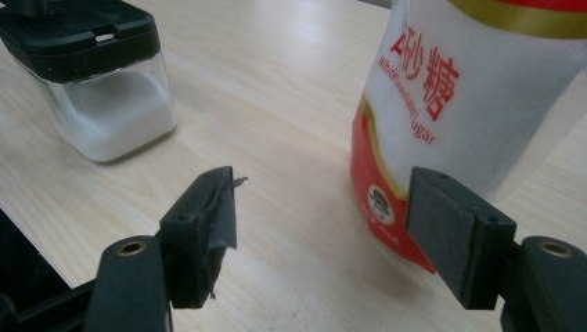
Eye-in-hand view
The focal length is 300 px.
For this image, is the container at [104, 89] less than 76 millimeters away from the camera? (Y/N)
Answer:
N
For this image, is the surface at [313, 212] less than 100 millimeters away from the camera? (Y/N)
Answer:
N
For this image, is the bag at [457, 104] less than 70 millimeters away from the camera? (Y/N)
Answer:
N
